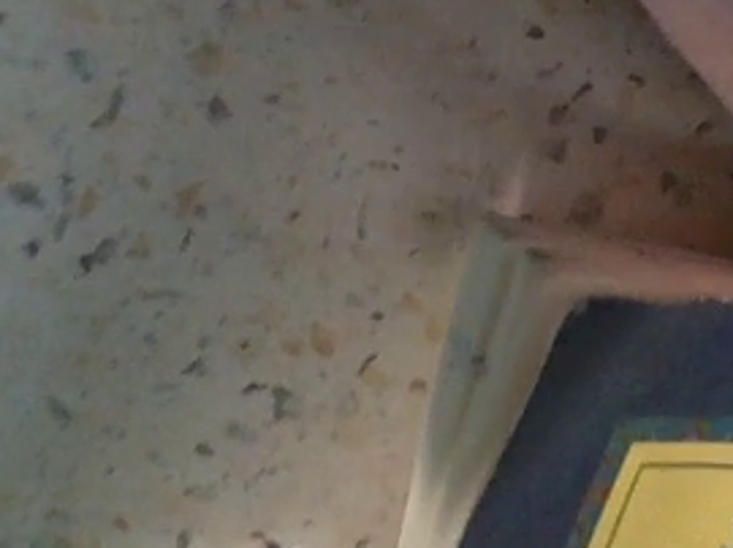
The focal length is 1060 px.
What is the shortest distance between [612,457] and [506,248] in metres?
0.02

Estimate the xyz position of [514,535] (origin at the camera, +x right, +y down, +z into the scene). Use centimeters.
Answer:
(1.3, 2.4, 9.3)

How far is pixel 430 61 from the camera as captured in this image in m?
0.10

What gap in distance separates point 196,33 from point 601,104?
1.56 inches

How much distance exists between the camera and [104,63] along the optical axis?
3.92 inches

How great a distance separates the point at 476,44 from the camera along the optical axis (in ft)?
0.34

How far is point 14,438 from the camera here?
4.06 inches

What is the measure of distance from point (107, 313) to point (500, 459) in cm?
4.0

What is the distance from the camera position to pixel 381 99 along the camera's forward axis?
104 millimetres

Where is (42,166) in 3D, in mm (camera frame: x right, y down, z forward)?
(-29, -9, 100)

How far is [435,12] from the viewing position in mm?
103

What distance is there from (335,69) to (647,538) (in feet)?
0.17

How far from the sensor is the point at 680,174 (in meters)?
0.11

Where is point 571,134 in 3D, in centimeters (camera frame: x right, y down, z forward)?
(2.1, -1.4, 10.7)

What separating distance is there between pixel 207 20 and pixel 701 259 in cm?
5.3

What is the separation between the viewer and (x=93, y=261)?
0.334 ft

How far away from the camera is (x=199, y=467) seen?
106 mm

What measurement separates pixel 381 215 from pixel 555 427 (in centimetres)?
2.8
